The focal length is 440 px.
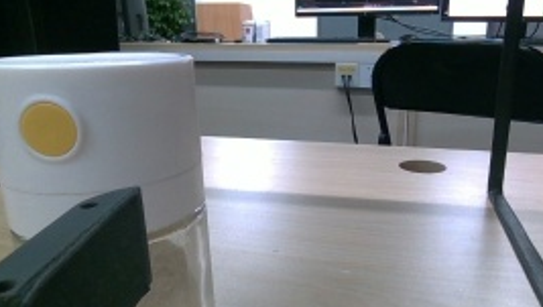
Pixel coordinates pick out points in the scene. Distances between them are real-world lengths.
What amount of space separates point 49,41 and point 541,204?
1.514 m

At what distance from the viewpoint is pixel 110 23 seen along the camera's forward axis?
58.69 inches

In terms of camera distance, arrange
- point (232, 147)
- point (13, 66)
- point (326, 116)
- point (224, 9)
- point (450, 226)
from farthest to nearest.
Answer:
point (224, 9), point (326, 116), point (232, 147), point (450, 226), point (13, 66)

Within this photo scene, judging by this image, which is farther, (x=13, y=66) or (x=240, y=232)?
(x=240, y=232)

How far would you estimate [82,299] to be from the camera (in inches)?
2.82

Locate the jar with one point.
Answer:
[131, 133]

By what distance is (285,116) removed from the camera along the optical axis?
1702mm

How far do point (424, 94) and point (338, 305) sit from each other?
0.893 meters

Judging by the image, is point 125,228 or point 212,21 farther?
point 212,21

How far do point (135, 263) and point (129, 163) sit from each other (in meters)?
0.047

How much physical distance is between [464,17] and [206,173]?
5.068 ft

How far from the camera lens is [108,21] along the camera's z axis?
4.877 ft

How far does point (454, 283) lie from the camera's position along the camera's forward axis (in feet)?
0.860

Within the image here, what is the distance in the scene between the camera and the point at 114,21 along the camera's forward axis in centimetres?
149.1

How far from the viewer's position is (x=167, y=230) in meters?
0.145

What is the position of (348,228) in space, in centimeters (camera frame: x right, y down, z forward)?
(6.2, 6.0, 34.4)

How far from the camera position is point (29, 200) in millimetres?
133

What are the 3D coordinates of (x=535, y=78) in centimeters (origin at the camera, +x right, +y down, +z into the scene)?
(54.7, -15.6, 87.2)
